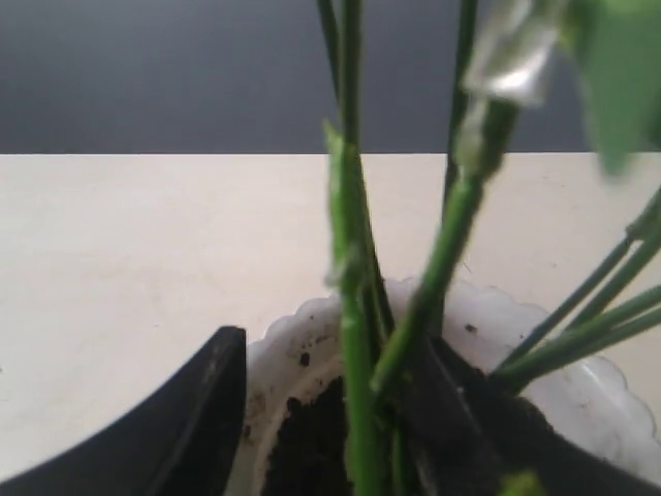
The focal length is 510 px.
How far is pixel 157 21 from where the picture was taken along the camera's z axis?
729mm

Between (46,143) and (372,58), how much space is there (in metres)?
0.611

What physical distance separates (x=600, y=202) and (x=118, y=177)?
1.285ft

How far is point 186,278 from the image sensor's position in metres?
0.335

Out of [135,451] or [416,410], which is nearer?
[135,451]

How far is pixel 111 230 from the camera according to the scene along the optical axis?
0.391 m

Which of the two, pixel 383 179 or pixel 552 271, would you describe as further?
pixel 383 179

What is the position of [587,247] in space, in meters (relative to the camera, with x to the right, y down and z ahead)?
(0.160, 0.014, 0.319)

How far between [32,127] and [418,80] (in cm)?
67.6

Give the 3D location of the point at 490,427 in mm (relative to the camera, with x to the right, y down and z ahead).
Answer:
(24, 30, 76)

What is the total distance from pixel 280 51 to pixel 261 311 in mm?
510

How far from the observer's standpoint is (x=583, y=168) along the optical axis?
38.8 cm

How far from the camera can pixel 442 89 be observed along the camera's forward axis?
700mm

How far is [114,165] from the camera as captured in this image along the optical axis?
18.78 inches

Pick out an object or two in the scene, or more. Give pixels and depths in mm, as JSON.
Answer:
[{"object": "dark soil", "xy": [310, 443], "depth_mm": 175}, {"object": "pot", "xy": [290, 351], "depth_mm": 184}]

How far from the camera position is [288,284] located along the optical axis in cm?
31.9

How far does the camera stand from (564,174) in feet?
1.267

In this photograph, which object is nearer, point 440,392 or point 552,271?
point 440,392
